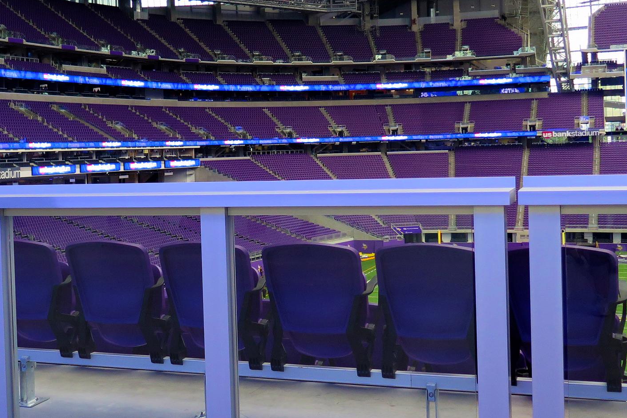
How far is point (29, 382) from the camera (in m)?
3.695
